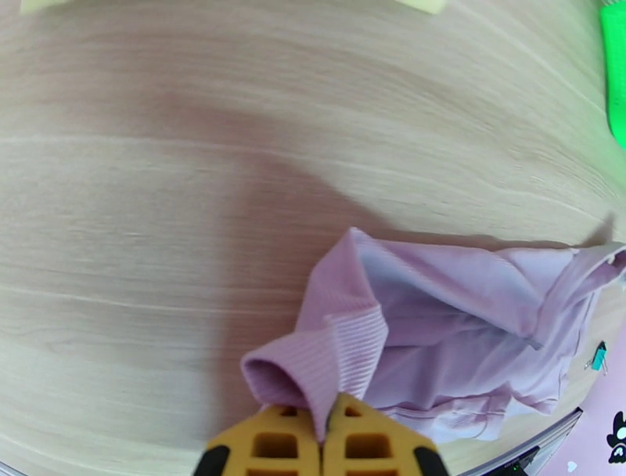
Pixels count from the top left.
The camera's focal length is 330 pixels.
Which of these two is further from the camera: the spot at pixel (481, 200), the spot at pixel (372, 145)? The spot at pixel (481, 200)
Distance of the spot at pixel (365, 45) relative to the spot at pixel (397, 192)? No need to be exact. ~9 cm
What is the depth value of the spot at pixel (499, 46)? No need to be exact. ~18 cm
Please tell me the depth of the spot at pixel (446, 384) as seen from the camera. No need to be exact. ~25 cm
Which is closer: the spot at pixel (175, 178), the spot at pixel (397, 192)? The spot at pixel (175, 178)
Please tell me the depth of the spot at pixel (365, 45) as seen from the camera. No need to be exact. ~15 cm
